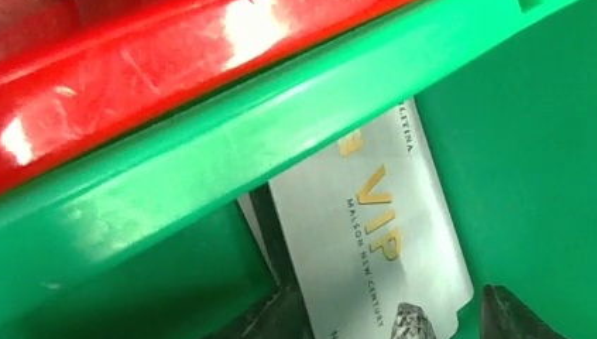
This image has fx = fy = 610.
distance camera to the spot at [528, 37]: 5.0 inches
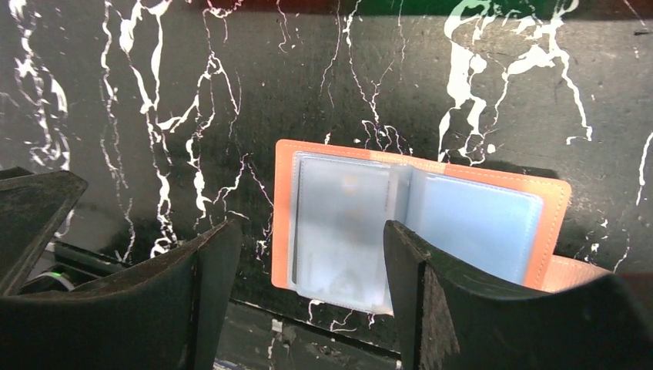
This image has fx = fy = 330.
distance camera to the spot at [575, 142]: 6.3 inches
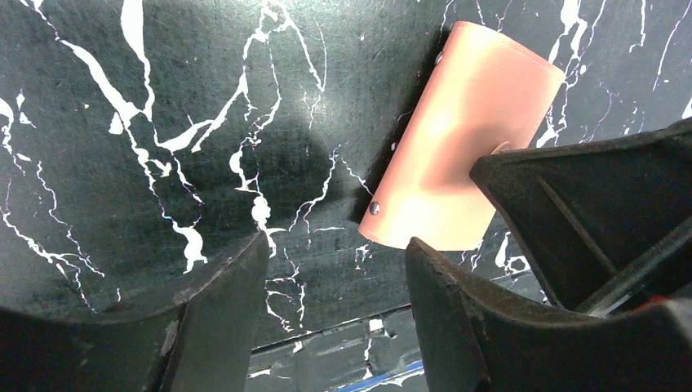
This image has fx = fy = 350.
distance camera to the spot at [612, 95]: 8.4 inches
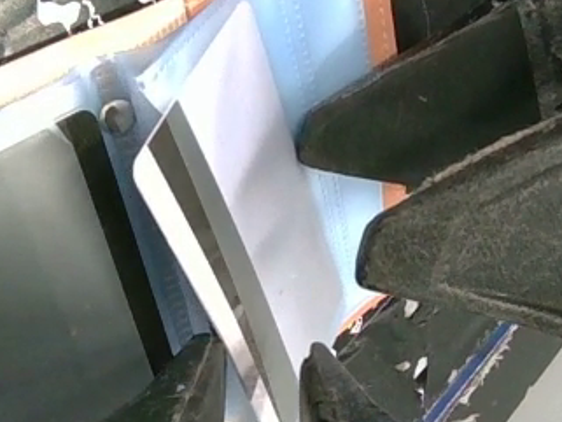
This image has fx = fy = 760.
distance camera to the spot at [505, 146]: 4.6 inches
